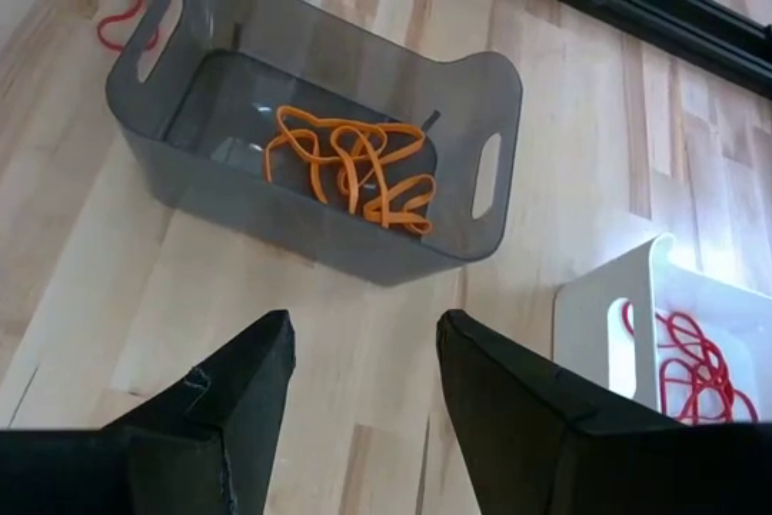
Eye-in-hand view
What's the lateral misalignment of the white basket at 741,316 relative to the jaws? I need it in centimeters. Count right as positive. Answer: 28.4
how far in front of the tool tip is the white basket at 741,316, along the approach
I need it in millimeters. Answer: 198
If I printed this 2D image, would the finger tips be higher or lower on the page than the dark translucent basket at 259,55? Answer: lower
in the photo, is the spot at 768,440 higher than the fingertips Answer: no
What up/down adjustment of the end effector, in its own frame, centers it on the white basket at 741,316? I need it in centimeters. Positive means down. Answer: 10.2
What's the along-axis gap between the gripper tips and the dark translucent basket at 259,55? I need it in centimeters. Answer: 24.5
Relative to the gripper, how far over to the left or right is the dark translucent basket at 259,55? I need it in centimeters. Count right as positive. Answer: -5.8
